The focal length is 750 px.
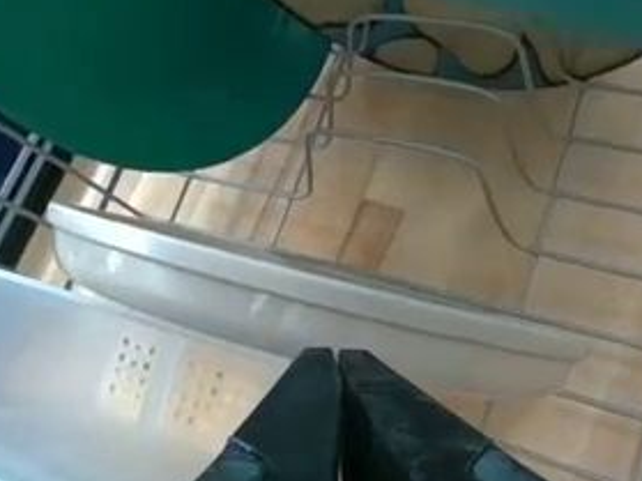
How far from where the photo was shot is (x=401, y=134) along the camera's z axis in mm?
378

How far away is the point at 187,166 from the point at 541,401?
0.587ft

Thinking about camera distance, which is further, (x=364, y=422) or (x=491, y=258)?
(x=491, y=258)

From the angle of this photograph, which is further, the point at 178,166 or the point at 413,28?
the point at 413,28

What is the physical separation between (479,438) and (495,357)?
0.121m

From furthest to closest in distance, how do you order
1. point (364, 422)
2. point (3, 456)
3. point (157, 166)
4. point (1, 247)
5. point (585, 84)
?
point (1, 247) → point (585, 84) → point (157, 166) → point (3, 456) → point (364, 422)

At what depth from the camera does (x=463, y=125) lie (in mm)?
370

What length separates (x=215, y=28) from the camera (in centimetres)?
33.9

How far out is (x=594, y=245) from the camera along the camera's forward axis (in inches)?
13.01

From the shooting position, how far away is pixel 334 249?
36.9 cm

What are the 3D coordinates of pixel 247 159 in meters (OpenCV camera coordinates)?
(-0.040, -0.043, 0.401)

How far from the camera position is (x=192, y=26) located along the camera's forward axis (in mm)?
330

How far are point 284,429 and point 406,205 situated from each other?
29.4 cm

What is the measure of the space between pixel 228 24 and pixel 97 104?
0.084m

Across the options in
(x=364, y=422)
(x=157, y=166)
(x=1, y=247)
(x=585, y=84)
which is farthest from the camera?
(x=1, y=247)

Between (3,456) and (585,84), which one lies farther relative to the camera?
(585,84)

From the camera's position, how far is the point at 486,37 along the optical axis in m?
0.354

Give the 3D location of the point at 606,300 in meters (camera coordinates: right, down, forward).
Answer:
(0.119, 0.025, 0.321)

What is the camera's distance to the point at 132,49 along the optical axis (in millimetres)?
306

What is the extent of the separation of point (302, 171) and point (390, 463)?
317 mm

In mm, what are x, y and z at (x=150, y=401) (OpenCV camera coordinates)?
(-79, 74, 339)

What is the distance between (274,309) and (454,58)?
0.227 m

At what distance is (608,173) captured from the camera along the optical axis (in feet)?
1.113
